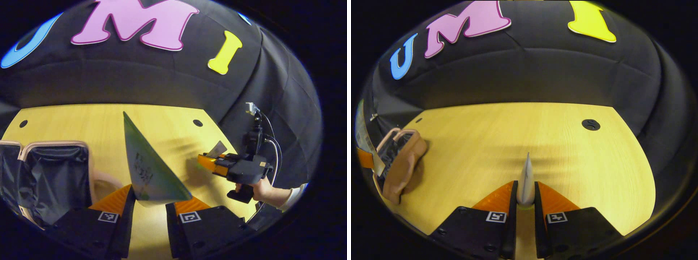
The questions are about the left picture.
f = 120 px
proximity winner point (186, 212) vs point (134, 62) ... Point (186, 212).
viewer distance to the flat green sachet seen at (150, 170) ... 7.3 cm.
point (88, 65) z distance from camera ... 23.7 cm.
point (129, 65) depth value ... 30.1 cm.
